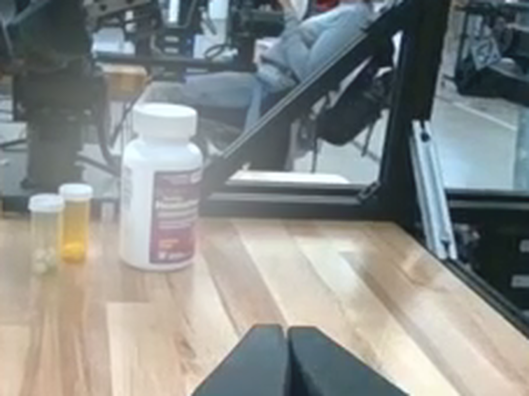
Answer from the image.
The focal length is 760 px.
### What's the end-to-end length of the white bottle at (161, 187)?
135 millimeters

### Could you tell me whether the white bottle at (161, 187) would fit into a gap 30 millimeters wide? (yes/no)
no

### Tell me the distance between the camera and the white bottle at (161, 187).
589 millimeters

